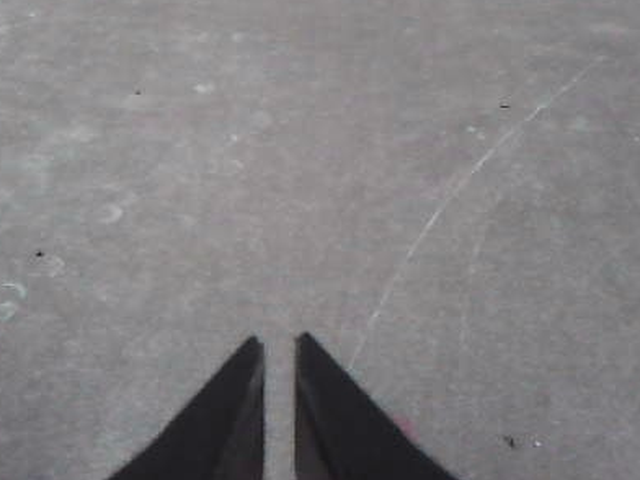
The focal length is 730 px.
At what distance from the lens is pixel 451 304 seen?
312 millimetres

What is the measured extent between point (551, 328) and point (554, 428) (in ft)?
0.164

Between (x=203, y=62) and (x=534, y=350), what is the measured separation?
295 millimetres

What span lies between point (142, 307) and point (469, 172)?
19.2 cm

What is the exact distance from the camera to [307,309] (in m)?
0.302

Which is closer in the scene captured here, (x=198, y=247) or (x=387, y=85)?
(x=198, y=247)

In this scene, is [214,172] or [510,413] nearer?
[510,413]

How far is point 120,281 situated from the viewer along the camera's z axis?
30.8 centimetres

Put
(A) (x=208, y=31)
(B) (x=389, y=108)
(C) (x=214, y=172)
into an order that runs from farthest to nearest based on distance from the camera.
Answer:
(A) (x=208, y=31) > (B) (x=389, y=108) > (C) (x=214, y=172)

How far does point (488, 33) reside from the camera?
55.4cm

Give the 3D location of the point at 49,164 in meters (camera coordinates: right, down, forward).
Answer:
(-0.140, -0.039, 0.374)

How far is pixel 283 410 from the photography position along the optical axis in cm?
26.2

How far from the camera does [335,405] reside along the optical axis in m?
0.098

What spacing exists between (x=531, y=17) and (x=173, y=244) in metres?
0.393

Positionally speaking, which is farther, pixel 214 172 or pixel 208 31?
pixel 208 31

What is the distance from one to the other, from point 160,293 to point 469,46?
1.088 ft

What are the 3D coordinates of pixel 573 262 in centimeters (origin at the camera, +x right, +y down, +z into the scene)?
(11.4, 0.9, 34.1)

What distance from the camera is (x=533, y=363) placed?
289mm

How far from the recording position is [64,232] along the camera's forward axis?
13.02 inches

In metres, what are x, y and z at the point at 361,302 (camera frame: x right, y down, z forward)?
(0.017, 0.026, 0.308)

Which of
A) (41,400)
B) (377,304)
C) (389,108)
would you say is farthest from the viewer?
(389,108)

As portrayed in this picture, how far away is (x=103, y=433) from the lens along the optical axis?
0.818 ft
